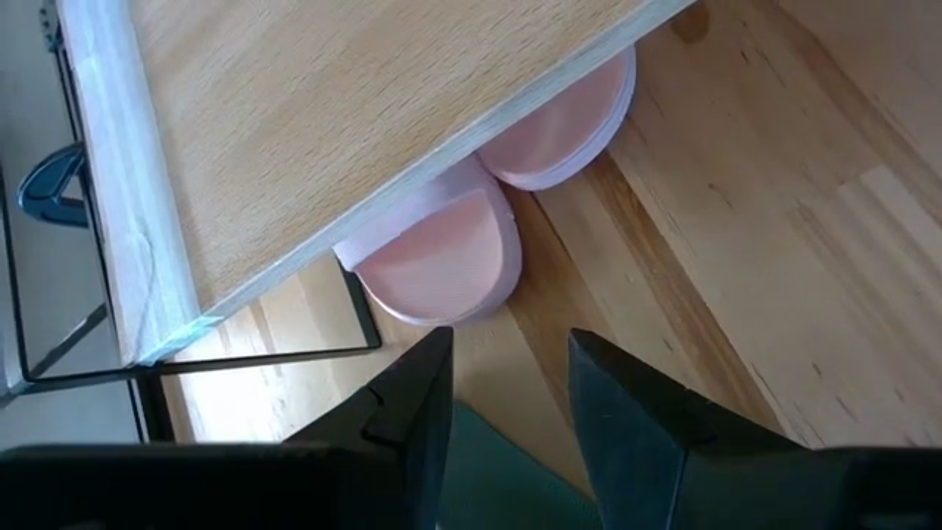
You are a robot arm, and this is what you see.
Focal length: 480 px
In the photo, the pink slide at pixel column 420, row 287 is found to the left of the gripper.
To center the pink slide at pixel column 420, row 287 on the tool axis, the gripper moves 0.04 m to the left and 0.04 m down.
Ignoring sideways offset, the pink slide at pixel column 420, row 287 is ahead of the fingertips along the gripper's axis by 0.15 m.
